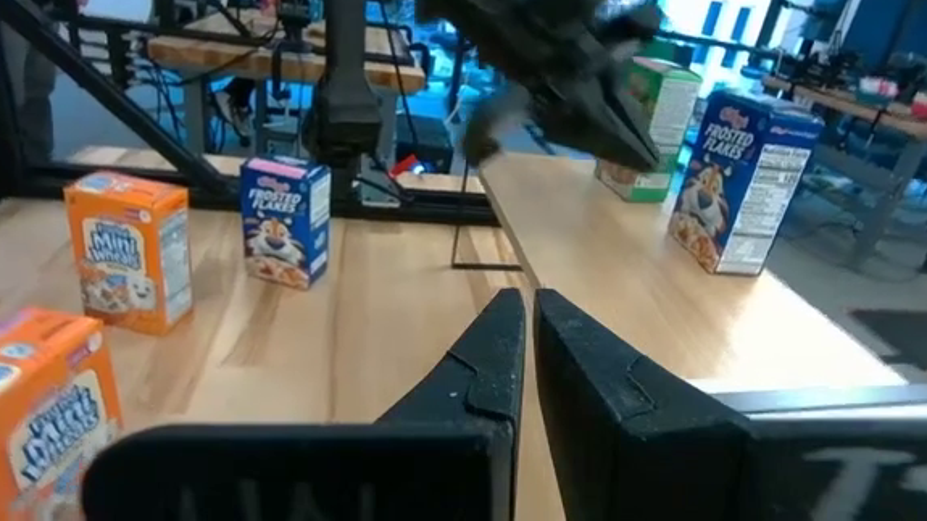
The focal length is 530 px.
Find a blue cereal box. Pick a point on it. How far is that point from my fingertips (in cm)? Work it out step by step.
Where the fingertips would meet: pixel (539, 317), depth ≈ 10.9 cm
Blue cereal box: pixel (758, 131), depth ≈ 34.4 cm
Ahead = object depth - fingertip depth = 34.4 - 10.9 = 23.5 cm
Right of the fingertips ≈ 16.8 cm
Down from the fingertips ≈ -8.2 cm
Straight-line distance = sqrt(ahead^2 + right^2 + down^2) = sqrt(23.5^2 + 16.8^2 + (-8.2)^2) = 30.0 cm
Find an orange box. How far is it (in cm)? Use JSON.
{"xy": [49, 421], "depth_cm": 25.2}
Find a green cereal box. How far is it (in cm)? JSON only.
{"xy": [661, 83], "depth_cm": 44.1}
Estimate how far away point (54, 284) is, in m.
0.476
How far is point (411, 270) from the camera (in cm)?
60.4
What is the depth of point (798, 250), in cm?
303.0
